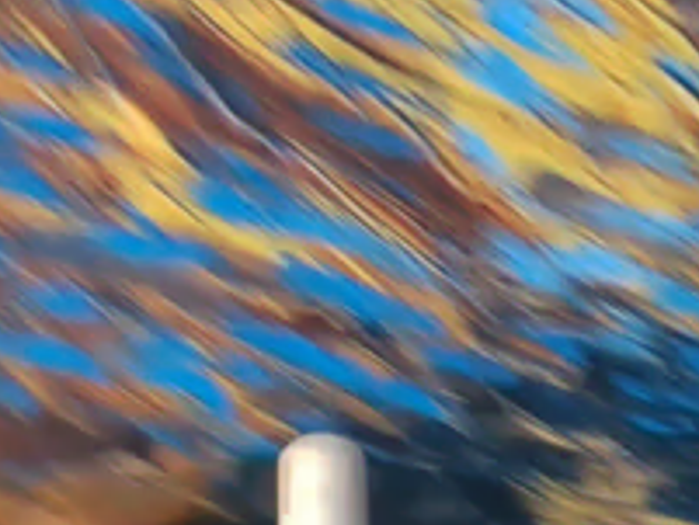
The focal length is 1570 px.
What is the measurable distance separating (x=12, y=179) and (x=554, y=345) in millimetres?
145

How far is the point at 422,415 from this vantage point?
0.406m

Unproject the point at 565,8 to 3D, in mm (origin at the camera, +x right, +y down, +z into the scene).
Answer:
(54, -64, 394)

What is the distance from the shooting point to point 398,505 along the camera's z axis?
0.408 m

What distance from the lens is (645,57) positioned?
1.296ft

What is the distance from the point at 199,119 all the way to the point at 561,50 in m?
0.093

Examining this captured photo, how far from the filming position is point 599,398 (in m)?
0.405

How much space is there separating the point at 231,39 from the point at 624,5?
0.099 meters

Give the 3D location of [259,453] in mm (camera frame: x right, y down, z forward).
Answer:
(-23, 50, 406)

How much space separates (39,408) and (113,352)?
2.4 centimetres

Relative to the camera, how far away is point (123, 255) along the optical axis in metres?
0.400

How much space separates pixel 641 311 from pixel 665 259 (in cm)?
1.5

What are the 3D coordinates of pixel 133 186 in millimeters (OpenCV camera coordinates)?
(-55, -19, 398)

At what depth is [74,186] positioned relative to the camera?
1.305ft

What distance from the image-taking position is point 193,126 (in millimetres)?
396

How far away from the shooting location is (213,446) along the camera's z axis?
406 millimetres

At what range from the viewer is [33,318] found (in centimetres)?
40.2

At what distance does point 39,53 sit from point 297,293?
3.48 inches
